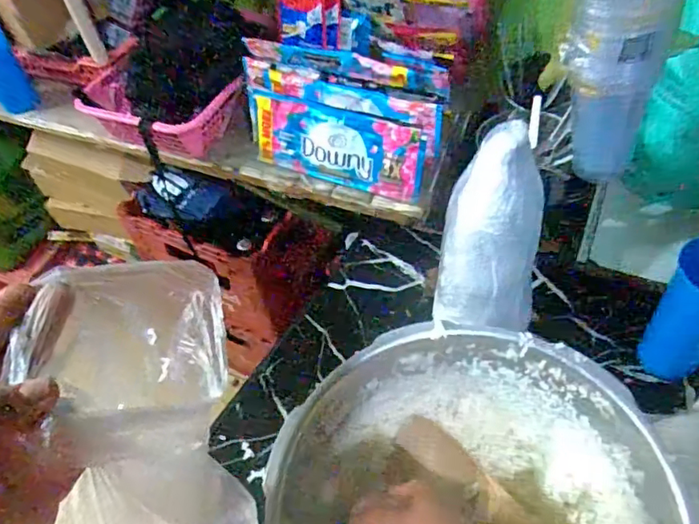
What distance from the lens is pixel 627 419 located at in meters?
0.404

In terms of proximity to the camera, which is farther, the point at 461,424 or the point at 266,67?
the point at 266,67

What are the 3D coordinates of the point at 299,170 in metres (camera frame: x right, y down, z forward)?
(-0.068, -0.124, 0.755)

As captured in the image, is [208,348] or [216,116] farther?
[216,116]

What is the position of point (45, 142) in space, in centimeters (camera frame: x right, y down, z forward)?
(-61.4, -24.2, 112.8)

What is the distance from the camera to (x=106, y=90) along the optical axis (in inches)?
33.22

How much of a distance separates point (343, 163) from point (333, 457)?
379 mm

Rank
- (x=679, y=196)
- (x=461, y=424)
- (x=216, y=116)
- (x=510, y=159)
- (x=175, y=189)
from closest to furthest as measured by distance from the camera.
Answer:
(x=510, y=159) < (x=461, y=424) < (x=679, y=196) < (x=216, y=116) < (x=175, y=189)

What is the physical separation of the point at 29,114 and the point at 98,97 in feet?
0.878

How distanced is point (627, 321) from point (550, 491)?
260 millimetres

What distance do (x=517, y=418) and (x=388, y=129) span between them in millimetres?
353

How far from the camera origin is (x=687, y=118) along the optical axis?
0.602 meters

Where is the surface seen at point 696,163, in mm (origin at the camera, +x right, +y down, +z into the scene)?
(381, -108, 612)

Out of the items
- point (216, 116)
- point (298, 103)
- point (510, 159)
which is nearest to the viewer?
point (510, 159)

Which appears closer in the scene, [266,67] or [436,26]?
[436,26]

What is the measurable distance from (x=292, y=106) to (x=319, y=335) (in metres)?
0.292

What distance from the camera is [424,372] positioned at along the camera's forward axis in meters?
0.486

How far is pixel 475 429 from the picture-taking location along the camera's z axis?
1.726 feet

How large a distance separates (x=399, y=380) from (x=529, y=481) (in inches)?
5.48

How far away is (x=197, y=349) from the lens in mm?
333

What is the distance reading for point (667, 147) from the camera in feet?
2.034

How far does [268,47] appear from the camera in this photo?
0.737 meters

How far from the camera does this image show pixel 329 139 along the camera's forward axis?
0.703m
